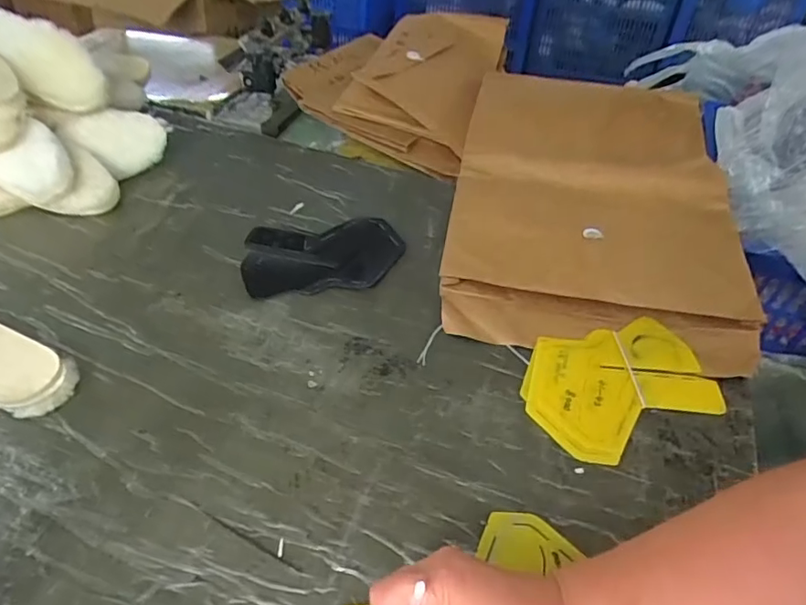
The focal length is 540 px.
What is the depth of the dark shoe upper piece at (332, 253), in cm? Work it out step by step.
Edges: (240, 265), (405, 249)
Physical size: about 20.1 cm
Size in the image = sqrt((405 - 240)^2 + (265 - 249)^2) = 166 px
Distance from the camera = focal length * physical size / size in the image = 540 * 20.1 / 166 = 65.4 cm
